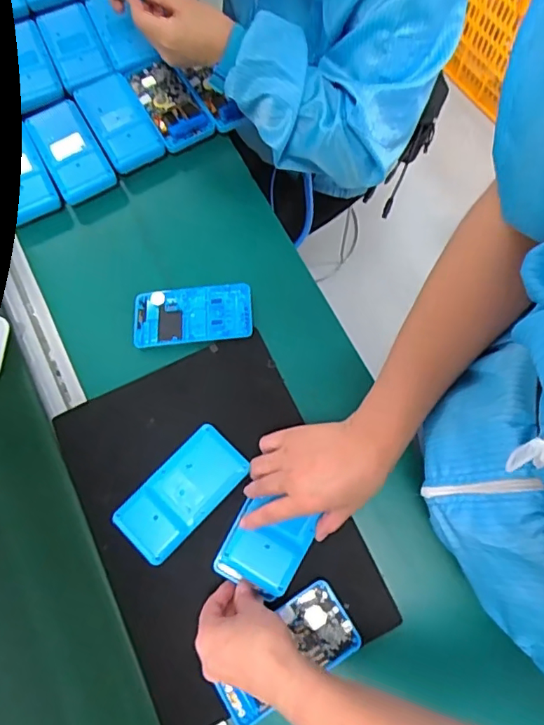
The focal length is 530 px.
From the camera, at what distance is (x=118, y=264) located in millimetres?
658

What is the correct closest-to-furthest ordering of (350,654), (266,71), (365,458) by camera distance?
(365,458) → (350,654) → (266,71)

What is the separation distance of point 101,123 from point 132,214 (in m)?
0.123

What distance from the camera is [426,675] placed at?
0.495m

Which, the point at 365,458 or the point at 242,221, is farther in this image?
the point at 242,221

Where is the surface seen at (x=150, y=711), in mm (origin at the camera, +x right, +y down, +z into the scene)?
(-116, 332, 502)

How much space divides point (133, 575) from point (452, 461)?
0.343m

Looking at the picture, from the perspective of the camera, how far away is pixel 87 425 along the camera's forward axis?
22.89 inches

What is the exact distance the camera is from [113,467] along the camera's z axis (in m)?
0.569

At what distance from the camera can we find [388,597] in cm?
52.7

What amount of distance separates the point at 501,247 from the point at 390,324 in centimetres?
118.0

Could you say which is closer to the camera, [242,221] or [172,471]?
[172,471]

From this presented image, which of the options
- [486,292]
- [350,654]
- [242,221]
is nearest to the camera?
[486,292]

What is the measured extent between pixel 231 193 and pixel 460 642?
0.569 m

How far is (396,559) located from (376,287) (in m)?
1.080

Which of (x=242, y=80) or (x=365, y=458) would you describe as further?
(x=242, y=80)

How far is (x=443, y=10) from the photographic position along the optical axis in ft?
1.825

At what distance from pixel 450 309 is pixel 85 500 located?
0.412m

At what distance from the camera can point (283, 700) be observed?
374mm

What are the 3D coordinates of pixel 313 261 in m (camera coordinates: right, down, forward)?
(0.111, -0.272, 1.425)

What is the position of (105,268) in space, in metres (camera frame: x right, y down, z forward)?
(-0.207, -0.117, 0.654)

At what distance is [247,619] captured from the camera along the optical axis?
0.431m

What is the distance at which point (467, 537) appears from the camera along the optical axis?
38.9 centimetres
